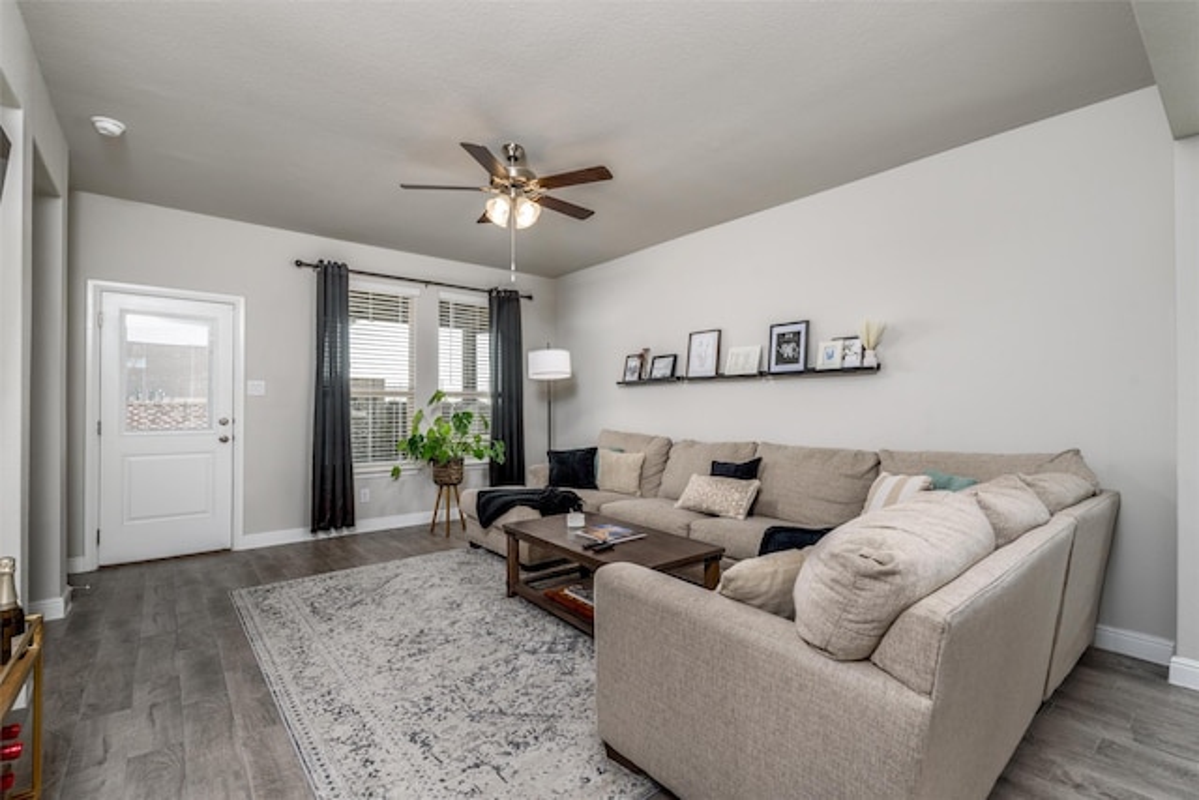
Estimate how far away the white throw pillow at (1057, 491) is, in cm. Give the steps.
Endpoints: (1018, 476), (1096, 492)
Real span ≈ 31.3 cm
Span in the image = sqrt((1096 - 1018)^2 + (492 - 476)^2) = 80 px
Focal length ≈ 550 px
Distance from the camera = focal length * real span / span in the image = 550 * 31.3 / 80 = 215.2 cm
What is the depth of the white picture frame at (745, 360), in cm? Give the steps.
Endpoints: (725, 360), (761, 360)
Real span ≈ 28.1 cm
Span in the image = 761 - 725 = 36 px
Distance from the camera = focal length * real span / span in the image = 550 * 28.1 / 36 = 429.3 cm
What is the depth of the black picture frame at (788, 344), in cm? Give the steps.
Endpoints: (789, 322), (789, 373)
Real span ≈ 37.1 cm
Span in the image = 373 - 322 = 51 px
Distance from the camera = focal length * real span / span in the image = 550 * 37.1 / 51 = 400.1 cm
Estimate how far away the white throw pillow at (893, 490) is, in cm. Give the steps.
Endpoints: (864, 503), (932, 479)
Real span ≈ 37.0 cm
Span in the image = sqrt((932 - 864)^2 + (503 - 479)^2) = 72 px
Distance from the camera = focal length * real span / span in the image = 550 * 37.0 / 72 = 282.6 cm
